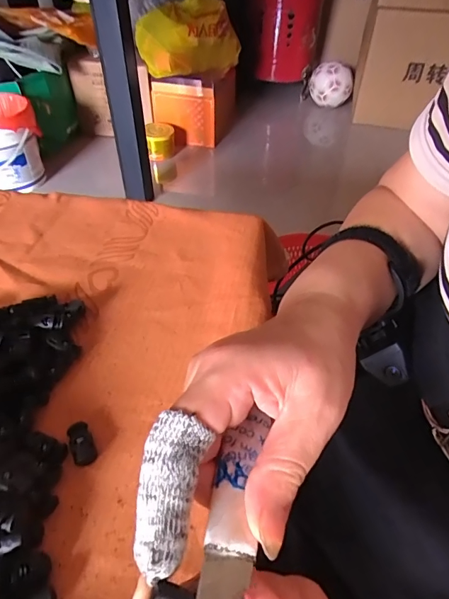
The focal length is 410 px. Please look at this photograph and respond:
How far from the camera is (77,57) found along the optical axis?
4.709 ft

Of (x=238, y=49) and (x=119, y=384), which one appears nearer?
(x=119, y=384)

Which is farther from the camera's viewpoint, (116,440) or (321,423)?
(116,440)

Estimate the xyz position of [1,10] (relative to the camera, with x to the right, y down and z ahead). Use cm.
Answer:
(-75.5, -97.8, 136.3)

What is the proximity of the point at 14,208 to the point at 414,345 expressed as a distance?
43.5 centimetres

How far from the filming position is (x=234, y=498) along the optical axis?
16.5cm

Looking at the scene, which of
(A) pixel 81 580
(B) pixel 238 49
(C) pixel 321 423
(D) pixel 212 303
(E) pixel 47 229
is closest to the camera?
(C) pixel 321 423

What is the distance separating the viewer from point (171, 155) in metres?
1.706

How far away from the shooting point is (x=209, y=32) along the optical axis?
1.522 metres

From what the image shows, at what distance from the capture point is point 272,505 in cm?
15.6

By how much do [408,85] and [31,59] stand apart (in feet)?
5.068

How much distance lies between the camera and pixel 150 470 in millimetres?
151

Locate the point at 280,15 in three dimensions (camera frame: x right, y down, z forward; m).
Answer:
(0.267, -1.364, 1.898)

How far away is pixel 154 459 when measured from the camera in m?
0.152

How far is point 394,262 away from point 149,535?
21.8cm

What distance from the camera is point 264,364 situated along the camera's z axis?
171mm

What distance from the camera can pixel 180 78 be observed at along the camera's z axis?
1.564m

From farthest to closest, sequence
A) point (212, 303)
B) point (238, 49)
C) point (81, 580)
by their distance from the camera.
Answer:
1. point (238, 49)
2. point (212, 303)
3. point (81, 580)

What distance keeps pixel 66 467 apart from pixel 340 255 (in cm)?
22.2

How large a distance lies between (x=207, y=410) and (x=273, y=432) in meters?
0.033

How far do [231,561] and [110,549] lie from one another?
0.116m

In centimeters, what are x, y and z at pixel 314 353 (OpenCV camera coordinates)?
(4.0, 2.4, 18.2)

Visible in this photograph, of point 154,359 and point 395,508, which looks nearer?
point 395,508
